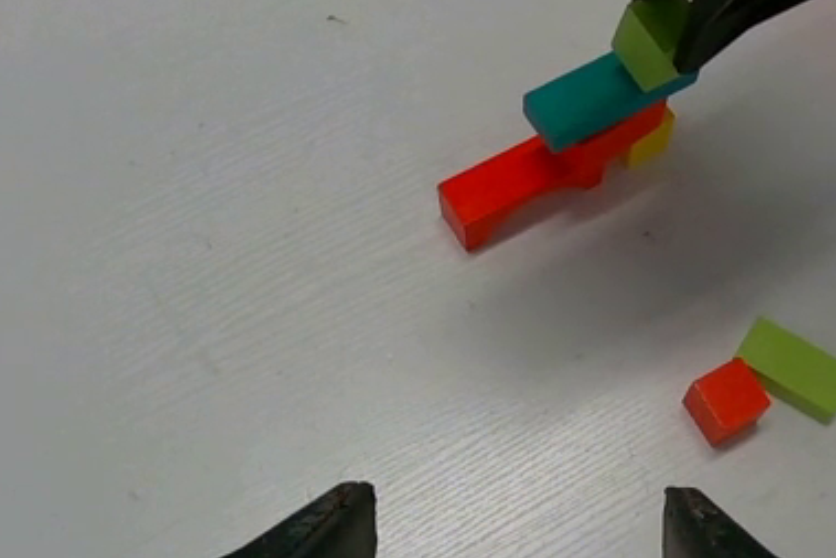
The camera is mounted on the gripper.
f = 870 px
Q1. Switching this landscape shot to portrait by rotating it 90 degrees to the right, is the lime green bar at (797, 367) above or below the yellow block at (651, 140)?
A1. Below.

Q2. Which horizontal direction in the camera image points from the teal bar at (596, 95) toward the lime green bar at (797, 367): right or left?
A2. Right.

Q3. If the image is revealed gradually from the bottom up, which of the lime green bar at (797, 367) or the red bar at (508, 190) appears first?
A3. The lime green bar.

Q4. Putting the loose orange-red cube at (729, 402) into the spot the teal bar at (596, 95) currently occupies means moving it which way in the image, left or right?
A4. Left.

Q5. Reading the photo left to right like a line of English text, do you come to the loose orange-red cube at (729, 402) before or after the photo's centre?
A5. After.

